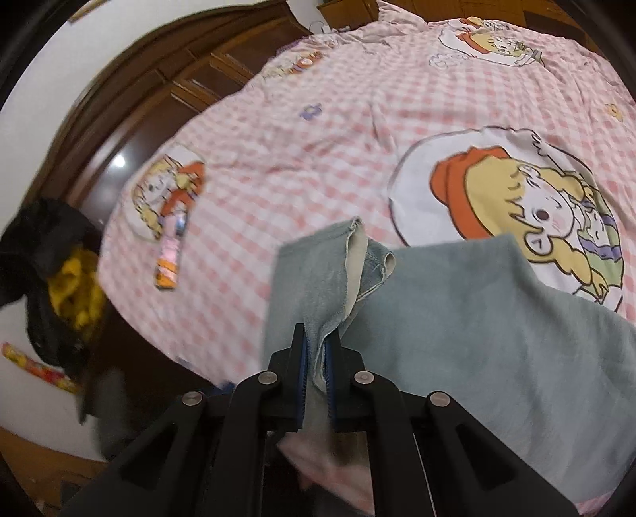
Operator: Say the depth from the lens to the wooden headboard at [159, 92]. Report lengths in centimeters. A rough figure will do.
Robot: 62
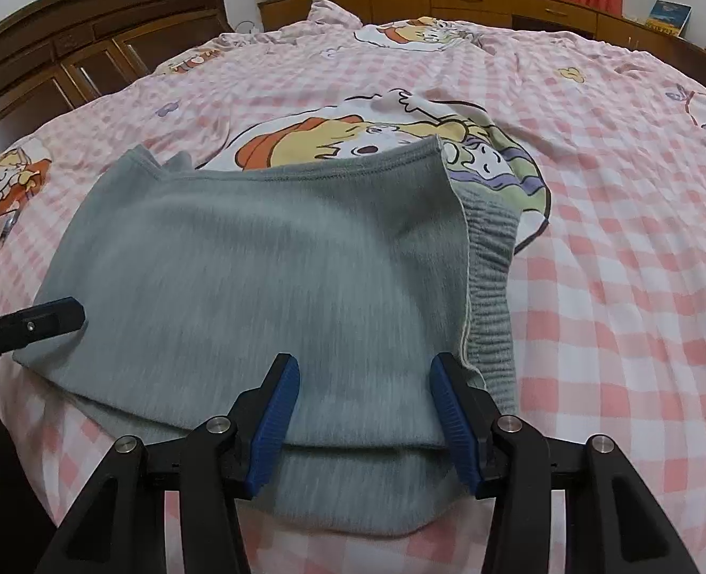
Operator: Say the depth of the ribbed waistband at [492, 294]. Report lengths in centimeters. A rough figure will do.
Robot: 12
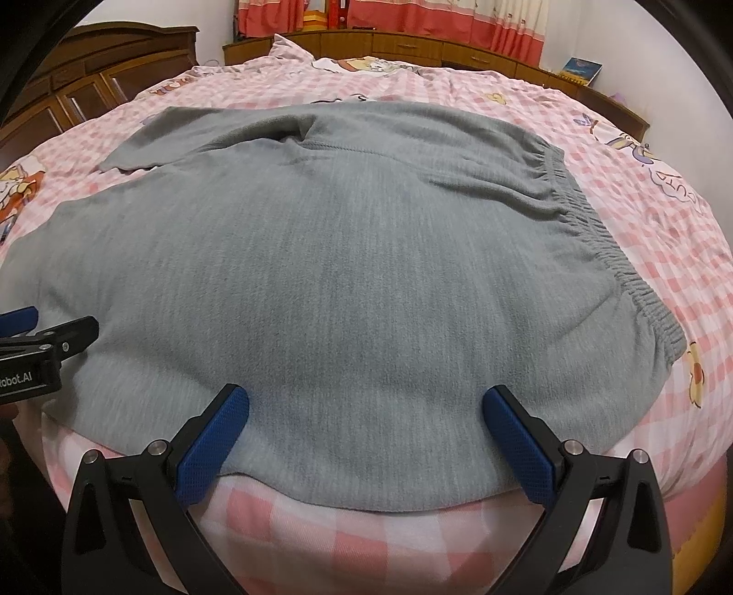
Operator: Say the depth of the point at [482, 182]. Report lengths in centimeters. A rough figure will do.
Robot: 16
